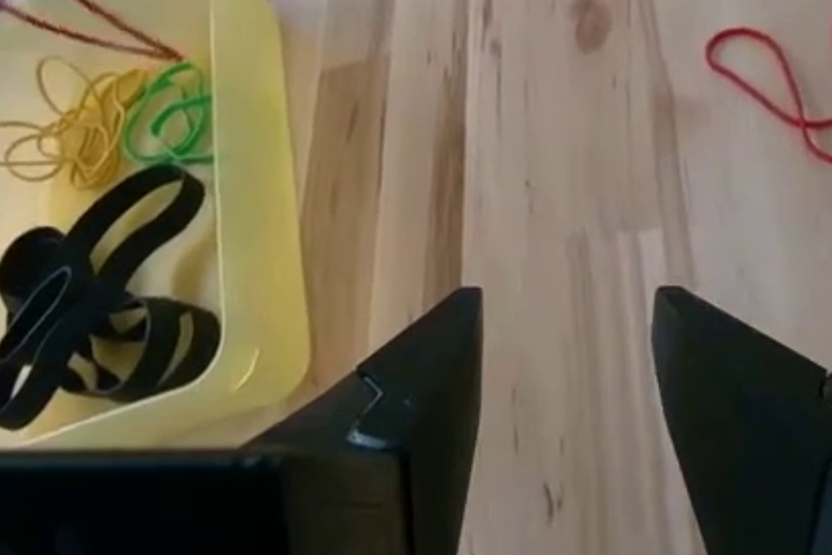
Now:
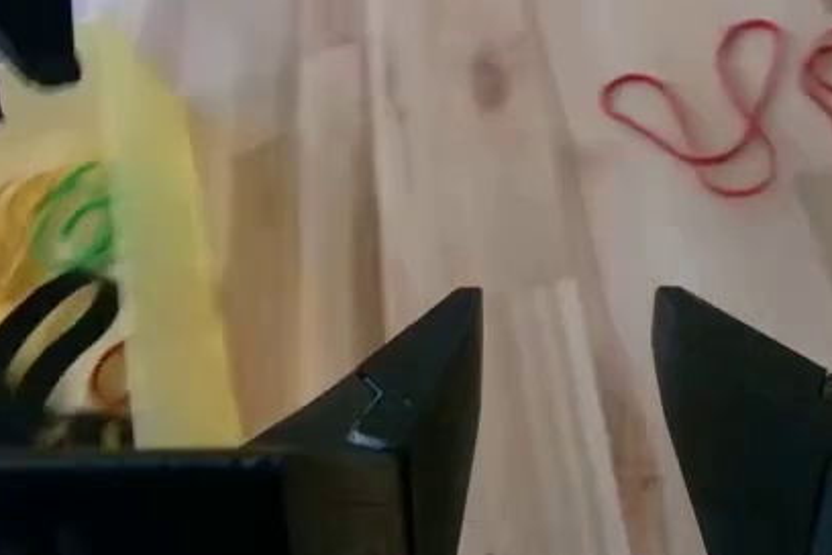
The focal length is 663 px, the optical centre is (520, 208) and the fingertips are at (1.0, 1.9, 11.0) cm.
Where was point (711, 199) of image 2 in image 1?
[813, 164]
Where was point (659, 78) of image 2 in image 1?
[770, 35]
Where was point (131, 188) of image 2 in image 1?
[219, 94]
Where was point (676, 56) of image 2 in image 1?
[790, 14]
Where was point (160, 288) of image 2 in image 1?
[246, 189]
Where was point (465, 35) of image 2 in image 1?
out of view
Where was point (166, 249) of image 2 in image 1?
[248, 157]
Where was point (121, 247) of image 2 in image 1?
[206, 148]
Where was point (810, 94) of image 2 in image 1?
out of view
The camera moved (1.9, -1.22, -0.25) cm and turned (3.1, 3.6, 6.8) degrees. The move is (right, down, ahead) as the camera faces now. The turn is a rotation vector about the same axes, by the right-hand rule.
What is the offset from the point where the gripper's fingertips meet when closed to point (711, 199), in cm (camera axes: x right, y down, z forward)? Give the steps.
Match in image 1: (813, 164)
Lens distortion: small
Corrected for the turn = (813, 164) rotated by (-3.1, -3.6, -6.8) degrees = (759, 170)
Shift in x = 759 - 711 = 48 px
Pixels from centre = 759 - 520 = 239 px
Depth = (focal length * move right - pixels from centre * move ahead) / shift = (663 * 1.9 - 239 * (-0.25)) / 48 = (1259.7 - (-59.75)) / 48 = 1319.45 / 48 = 27.5 cm
Right of the camera = (x - centre x) * depth / focal length = (711 - 520) * 27.5 / 663 = 7.9 cm
Down from the camera = (y - centre y) * depth / focal length = (199 - 208) * 27.5 / 663 = -0.4 cm
Offset = (right, down, depth) - fingertips = (7.9, -0.4, 27.5) - (1.0, 1.9, 11.0) = (6.9, -2.3, 16.5) cm
Would closing now pinch that exact spot? no
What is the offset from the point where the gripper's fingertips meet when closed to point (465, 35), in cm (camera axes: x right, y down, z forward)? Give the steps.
Match in image 1: out of view, so can't triangulate
Depth by eye ~ 34.7 cm
Right of the camera = (x - centre x) * depth / focal length = (465 - 520) * 34.7 / 663 = -2.9 cm
Down from the camera = (y - centre y) * depth / focal length = (35 - 208) * 34.7 / 663 = -9.1 cm
Offset = (right, down, depth) - fingertips = (-2.9, -9.1, 34.7) - (1.0, 1.9, 11.0) = (-3.9, -11.0, 23.7) cm
Would closing now pinch that exact spot? no
